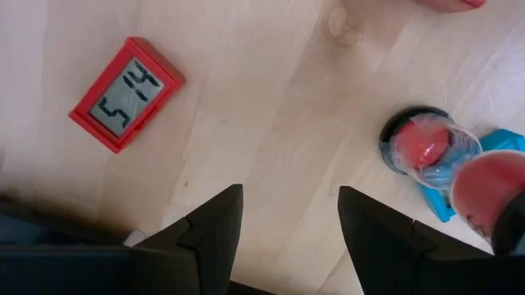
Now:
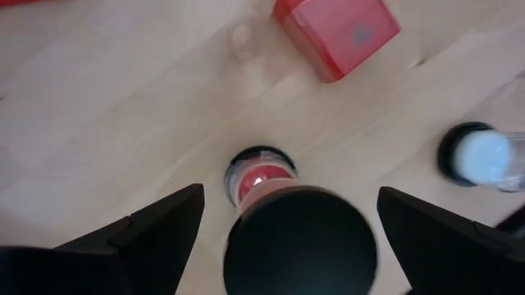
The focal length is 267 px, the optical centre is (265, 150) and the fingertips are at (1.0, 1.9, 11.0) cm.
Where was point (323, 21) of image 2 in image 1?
out of view
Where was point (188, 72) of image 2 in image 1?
[305, 85]
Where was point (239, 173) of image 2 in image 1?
[400, 149]
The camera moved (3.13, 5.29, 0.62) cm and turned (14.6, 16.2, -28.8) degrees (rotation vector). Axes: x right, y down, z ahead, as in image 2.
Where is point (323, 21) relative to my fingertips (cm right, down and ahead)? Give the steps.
Match in image 1: out of view, so can't triangulate
Estimated depth ~ 13.9 cm
Right of the camera = (x - centre x) * depth / focal length = (323 - 265) * 13.9 / 267 = 3.0 cm
Down from the camera = (y - centre y) * depth / focal length = (21 - 150) * 13.9 / 267 = -6.7 cm
Offset = (right, down, depth) - fingertips = (3.0, -6.7, 13.9) - (1.0, 1.9, 11.0) = (2.0, -8.6, 2.9) cm
Between the fingers? no
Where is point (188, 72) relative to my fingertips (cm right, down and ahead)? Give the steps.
Match in image 1: (305, 85)
Lens distortion: small
With the camera's turn undone = (305, 85) rotated by (-14.6, -16.2, 28.8) degrees = (241, 160)
Parallax in y = 160 - 72 = 88 px
Pixels from centre = 160 - 150 = 10 px
Depth = (focal length * move down - pixels from centre * move ahead) / parallax = (267 * 5.29 - 10 * 0.62) / 88 = (1412.43 - 6.2) / 88 = 1406.23 / 88 = 16.0 cm
Right of the camera = (x - centre x) * depth / focal length = (188 - 265) * 16.0 / 267 = -4.6 cm
Down from the camera = (y - centre y) * depth / focal length = (72 - 150) * 16.0 / 267 = -4.7 cm
Offset = (right, down, depth) - fingertips = (-4.6, -4.7, 16.0) - (1.0, 1.9, 11.0) = (-5.6, -6.6, 5.0) cm
Between the fingers? no
